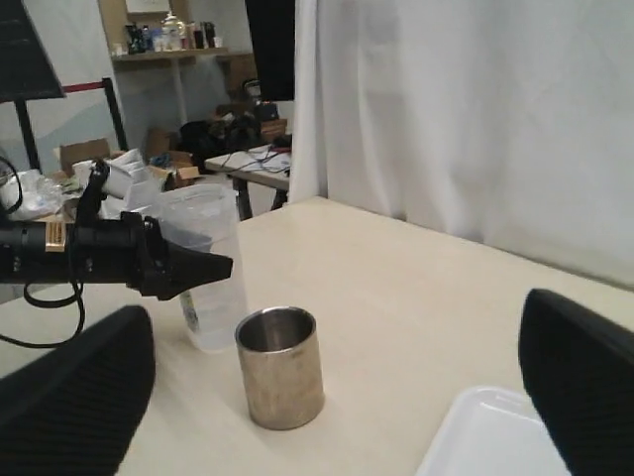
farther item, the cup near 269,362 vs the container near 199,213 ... the container
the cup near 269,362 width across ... 3 inches
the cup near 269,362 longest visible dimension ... 4 inches
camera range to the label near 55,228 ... 16 inches
